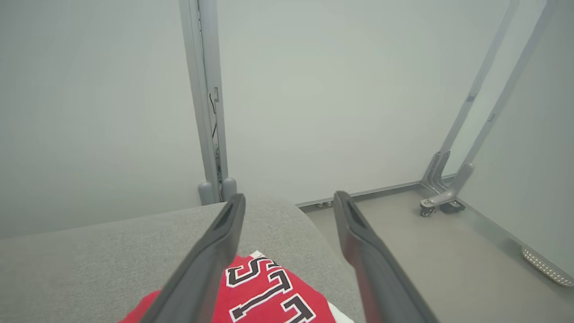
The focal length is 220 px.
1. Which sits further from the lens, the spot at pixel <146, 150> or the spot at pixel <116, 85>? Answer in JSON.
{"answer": "spot at pixel <146, 150>"}
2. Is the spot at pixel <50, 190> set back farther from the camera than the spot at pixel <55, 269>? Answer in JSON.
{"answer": true}
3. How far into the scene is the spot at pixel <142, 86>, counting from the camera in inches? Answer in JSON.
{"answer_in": 18.7}
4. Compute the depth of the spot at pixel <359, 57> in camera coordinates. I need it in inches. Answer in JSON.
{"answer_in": 23.3}
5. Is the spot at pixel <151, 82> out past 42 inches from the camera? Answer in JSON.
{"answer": false}
